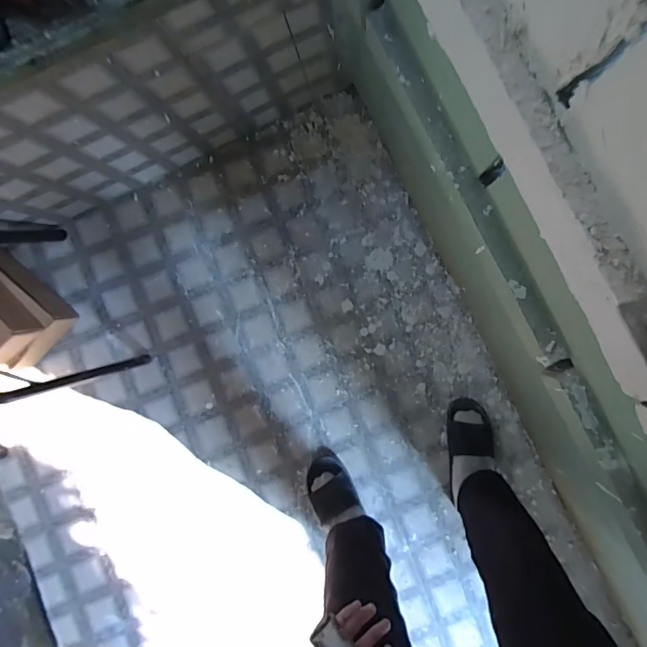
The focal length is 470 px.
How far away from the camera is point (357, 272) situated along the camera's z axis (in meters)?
1.210

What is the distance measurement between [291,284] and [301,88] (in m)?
0.489

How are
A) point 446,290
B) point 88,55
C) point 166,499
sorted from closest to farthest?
point 88,55 → point 446,290 → point 166,499

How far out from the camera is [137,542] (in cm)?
135.5

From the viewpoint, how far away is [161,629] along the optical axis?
1.314 m

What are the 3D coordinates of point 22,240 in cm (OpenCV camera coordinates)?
(-71.7, -21.2, 122.2)

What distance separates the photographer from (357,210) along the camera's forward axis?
1.194 metres

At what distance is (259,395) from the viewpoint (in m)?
1.246

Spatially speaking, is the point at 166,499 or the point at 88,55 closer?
the point at 88,55

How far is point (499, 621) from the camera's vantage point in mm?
700

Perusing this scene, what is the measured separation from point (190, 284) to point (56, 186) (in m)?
0.362

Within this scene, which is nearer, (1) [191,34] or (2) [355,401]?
(1) [191,34]

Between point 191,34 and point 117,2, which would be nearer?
point 117,2

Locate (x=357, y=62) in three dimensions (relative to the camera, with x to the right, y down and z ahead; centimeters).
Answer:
(8.0, -61.0, 102.3)

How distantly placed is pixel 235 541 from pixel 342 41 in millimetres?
1370

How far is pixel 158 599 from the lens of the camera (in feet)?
4.295

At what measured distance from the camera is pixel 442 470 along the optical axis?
120.9cm

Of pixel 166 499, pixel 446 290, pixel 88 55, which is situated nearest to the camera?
pixel 88 55

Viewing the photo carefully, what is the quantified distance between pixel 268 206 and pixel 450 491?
0.859 metres

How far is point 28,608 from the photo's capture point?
1.260 m

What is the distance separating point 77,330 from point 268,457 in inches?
22.53

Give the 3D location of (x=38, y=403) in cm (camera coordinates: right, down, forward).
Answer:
(-71.2, 18.9, 133.7)

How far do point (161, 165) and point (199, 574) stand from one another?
42.61 inches
